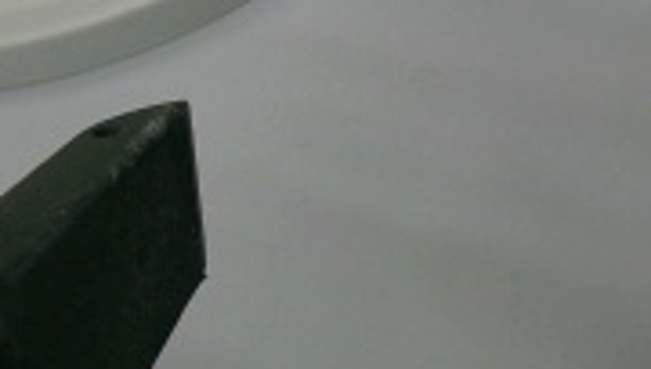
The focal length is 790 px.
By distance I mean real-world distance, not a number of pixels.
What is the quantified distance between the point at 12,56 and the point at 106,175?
0.331 ft

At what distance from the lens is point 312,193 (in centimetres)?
14.6

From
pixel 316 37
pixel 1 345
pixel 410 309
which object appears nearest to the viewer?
pixel 1 345

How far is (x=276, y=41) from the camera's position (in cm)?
16.6

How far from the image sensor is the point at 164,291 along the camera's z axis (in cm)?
8.7

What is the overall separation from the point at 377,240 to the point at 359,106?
29mm

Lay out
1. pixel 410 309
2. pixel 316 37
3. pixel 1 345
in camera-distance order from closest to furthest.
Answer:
pixel 1 345, pixel 410 309, pixel 316 37

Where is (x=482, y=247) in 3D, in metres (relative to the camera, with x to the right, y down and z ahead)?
(0.027, 0.011, 0.136)

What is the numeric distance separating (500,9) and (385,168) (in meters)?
0.045

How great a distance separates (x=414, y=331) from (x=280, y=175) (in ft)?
0.127

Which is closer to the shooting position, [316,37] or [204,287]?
[204,287]

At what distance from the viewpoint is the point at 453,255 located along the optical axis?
0.136 m

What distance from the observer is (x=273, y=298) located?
0.452 ft

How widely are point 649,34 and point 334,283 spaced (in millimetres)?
81

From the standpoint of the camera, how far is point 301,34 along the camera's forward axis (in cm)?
16.5

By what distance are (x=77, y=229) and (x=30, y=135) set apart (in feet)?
0.323

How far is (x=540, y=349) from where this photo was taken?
4.94 inches

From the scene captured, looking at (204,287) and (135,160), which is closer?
(135,160)

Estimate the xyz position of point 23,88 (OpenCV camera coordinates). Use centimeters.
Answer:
(-6.0, -2.0, 17.0)

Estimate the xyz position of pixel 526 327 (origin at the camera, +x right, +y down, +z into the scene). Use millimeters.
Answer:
(33, 23, 128)

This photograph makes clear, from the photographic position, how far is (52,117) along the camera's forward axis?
16.5cm

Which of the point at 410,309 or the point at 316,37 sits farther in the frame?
the point at 316,37

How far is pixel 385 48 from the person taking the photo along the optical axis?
16.0 centimetres
